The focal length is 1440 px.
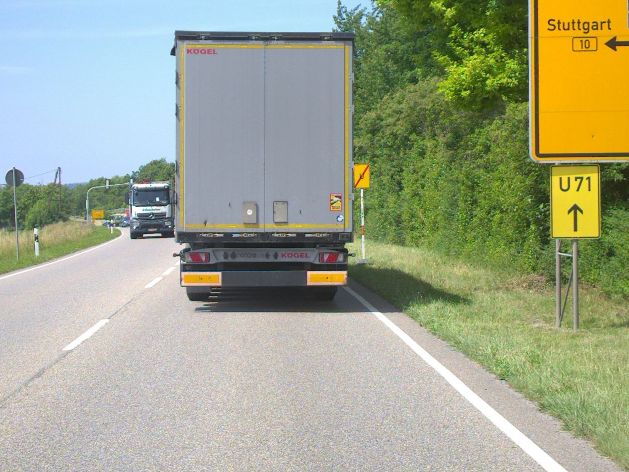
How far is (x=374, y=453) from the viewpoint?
906 cm

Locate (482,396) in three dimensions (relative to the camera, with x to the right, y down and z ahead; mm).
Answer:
(1381, 1303, 11872)

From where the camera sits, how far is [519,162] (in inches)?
1307

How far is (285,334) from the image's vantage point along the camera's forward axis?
17158 mm

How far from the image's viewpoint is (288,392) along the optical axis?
39.2 feet

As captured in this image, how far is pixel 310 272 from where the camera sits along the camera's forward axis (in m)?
21.1

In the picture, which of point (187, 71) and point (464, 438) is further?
point (187, 71)

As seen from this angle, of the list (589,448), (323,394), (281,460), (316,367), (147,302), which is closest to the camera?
(281,460)

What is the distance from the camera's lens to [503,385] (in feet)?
41.4

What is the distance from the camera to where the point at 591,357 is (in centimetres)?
1427

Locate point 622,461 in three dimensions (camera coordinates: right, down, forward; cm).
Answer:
(184, 134, 868)

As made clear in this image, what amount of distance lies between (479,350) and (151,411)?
206 inches

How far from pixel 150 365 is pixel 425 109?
112ft

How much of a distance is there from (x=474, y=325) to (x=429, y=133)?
29512mm

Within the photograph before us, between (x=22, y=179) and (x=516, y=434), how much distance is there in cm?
3823

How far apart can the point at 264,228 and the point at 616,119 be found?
5109mm

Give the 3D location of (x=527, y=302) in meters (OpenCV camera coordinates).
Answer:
(3.32, 1.04, 22.59)

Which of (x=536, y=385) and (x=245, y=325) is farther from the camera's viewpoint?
(x=245, y=325)

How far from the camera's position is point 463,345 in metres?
16.0

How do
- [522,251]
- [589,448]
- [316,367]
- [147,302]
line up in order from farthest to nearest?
1. [522,251]
2. [147,302]
3. [316,367]
4. [589,448]

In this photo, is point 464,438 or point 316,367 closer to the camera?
point 464,438

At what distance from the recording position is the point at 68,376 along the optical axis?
12.9 meters

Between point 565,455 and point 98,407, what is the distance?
148 inches
